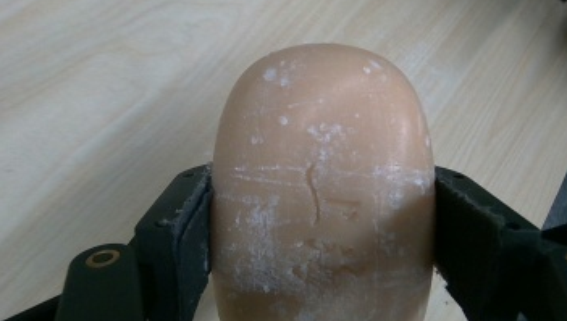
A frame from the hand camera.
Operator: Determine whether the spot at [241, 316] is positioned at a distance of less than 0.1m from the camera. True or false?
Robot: True
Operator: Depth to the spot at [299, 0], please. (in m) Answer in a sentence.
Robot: The distance between the lens and the spot at [299, 0] is 0.204m.
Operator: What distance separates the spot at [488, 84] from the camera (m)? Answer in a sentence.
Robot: The spot at [488, 84] lies at roughly 0.243m from the camera.
